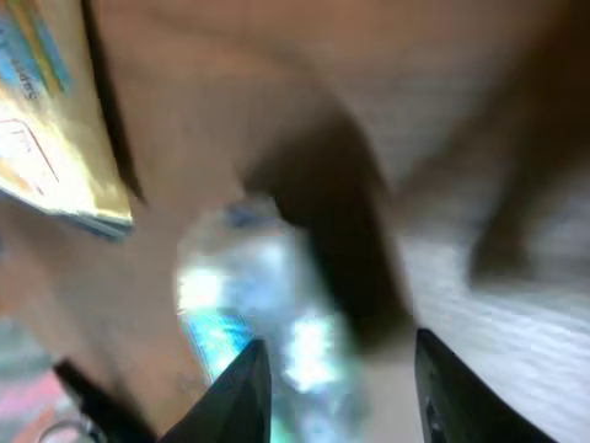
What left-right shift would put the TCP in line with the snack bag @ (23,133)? left 11.3 centimetres
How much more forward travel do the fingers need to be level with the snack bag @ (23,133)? approx. 7.3 centimetres
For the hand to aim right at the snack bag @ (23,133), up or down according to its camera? up
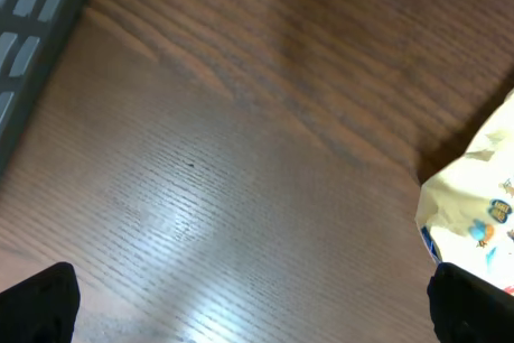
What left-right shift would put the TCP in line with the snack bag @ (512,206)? right 16.4 centimetres
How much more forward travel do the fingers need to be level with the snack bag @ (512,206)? approx. 11.7 centimetres
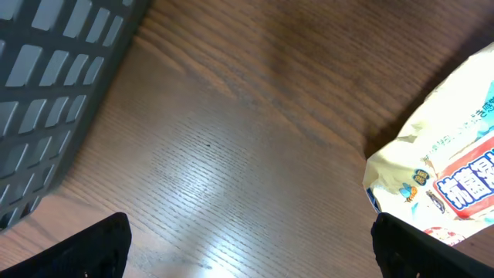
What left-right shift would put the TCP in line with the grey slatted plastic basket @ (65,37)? left 11.2 centimetres
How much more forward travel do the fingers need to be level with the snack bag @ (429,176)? approx. 11.1 centimetres
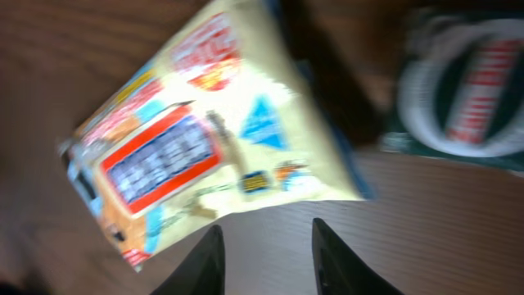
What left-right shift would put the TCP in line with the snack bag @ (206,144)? left 3.1 centimetres
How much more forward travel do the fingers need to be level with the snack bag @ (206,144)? approx. 6.7 centimetres
